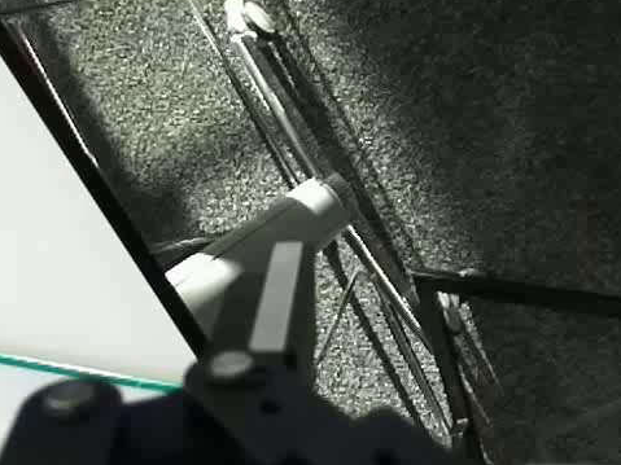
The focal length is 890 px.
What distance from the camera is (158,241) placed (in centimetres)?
163.2

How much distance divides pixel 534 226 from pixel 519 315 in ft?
0.500

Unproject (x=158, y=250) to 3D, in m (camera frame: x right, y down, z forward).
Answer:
(-0.270, 0.030, 1.629)

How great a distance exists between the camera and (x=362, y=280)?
4.942 feet

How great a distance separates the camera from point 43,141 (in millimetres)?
731

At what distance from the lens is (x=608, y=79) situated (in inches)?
49.93

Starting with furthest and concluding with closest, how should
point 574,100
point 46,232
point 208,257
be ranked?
1. point 574,100
2. point 208,257
3. point 46,232

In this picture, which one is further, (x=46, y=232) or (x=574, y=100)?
(x=574, y=100)

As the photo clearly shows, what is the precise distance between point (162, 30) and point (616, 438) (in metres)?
1.012

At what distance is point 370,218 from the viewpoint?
1468 millimetres

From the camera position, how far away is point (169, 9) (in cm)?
149.6

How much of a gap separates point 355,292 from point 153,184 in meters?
0.412

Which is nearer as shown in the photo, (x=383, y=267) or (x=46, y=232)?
(x=46, y=232)

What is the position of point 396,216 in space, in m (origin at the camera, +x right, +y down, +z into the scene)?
(0.142, -0.027, 1.452)

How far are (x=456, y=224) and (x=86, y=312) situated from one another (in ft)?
2.574

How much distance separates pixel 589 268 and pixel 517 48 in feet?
1.181

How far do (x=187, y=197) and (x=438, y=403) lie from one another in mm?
564

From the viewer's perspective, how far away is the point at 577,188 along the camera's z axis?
1.331 m

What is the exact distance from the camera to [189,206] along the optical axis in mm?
1592

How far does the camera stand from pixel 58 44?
159.2cm

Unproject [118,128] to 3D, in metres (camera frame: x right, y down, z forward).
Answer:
(-0.338, -0.187, 1.597)

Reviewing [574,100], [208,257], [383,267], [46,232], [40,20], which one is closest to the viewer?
[46,232]

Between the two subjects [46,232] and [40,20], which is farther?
[40,20]
